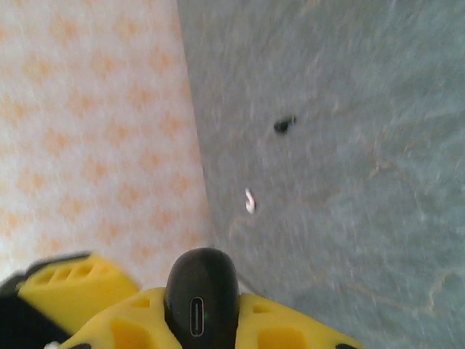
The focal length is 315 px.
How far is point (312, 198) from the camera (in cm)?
35.4
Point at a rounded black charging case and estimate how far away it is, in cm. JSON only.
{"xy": [200, 305], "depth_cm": 7.7}
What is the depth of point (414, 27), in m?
0.21
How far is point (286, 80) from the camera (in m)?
0.35
